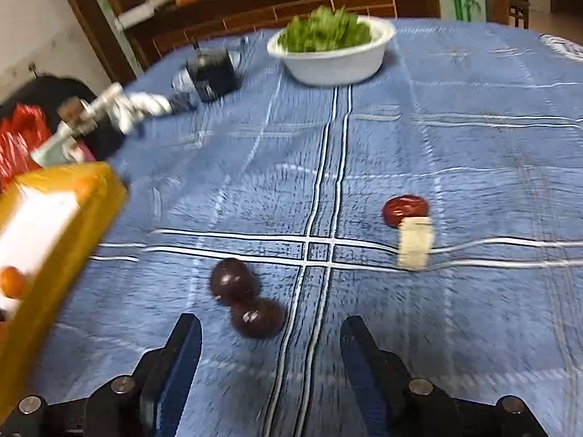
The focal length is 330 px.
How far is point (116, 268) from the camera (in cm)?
24.6
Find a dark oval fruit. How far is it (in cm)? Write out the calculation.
Pixel: (233, 283)
Edges: (209, 286), (255, 276)
Size in the image = sqrt((255 - 209)**2 + (286 - 276)**2) = 47 px
True size ~ 2.6 cm
Depth = focal length * true size / size in the image = 330 * 2.6 / 47 = 18.3 cm
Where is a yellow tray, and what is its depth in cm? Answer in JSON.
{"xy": [99, 194], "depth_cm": 27.2}
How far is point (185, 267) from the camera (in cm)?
21.6
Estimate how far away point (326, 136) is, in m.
0.271
